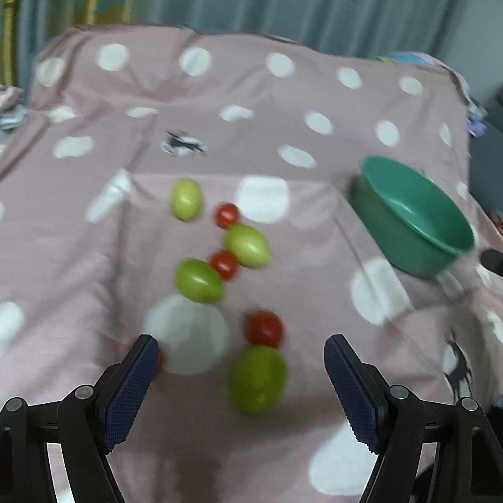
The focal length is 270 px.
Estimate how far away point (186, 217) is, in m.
0.279
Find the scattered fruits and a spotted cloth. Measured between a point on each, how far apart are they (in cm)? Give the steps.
Scattered fruits: pixel (227, 265), depth ≈ 23.6 cm
Spotted cloth: pixel (27, 230), depth ≈ 22.7 cm
Gap across the image ≈ 23.2 cm
Depth gap = 23.6 − 22.7 = 0.9 cm
Total distance = √(gap across the image² + depth gap²) = √(23.2² + 0.9²) = 23.2 cm
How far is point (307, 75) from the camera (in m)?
0.531
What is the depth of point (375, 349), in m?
0.224
